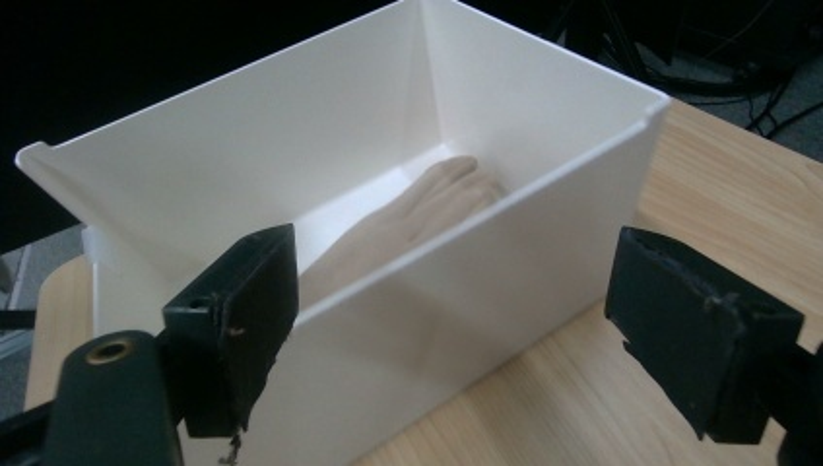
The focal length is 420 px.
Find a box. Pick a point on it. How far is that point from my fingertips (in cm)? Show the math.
Where the fingertips would meet: at (444, 257), depth ≈ 11.2 cm
Box: at (297, 140), depth ≈ 33.4 cm
Forward = object depth − fingertip depth = 33.4 − 11.2 = 22.2 cm
Right of the fingertips ≈ -9.8 cm
Down from the fingertips ≈ -7.9 cm
Total distance = √(forward² + right² + down²) = √(22.2² + (-9.8)² + (-7.9)²) = 25.5 cm
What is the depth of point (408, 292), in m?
0.16
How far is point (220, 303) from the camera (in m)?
0.07
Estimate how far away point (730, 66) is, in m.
1.28
